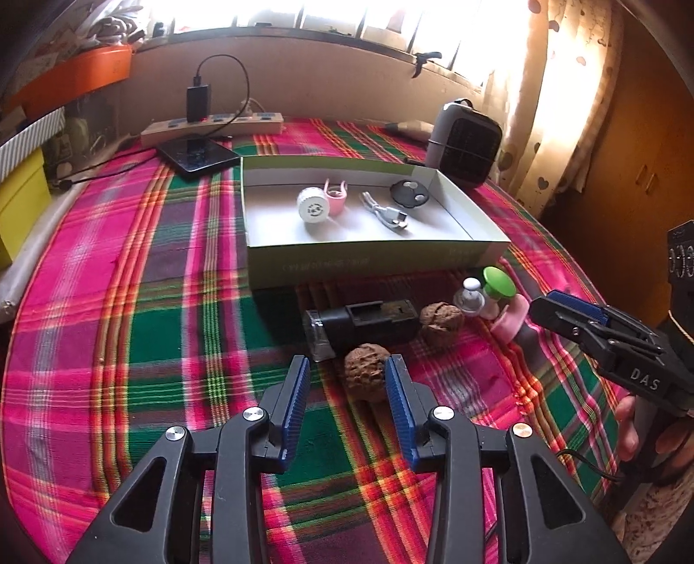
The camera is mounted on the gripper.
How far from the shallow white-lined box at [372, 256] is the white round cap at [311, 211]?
Roughly 7cm in a straight line.

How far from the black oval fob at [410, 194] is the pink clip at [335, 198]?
Roughly 9cm in a straight line.

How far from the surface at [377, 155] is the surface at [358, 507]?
Roughly 45cm in a straight line.

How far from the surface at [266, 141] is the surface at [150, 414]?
Roughly 39cm in a straight line.

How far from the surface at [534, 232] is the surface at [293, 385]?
Roughly 46cm in a straight line.

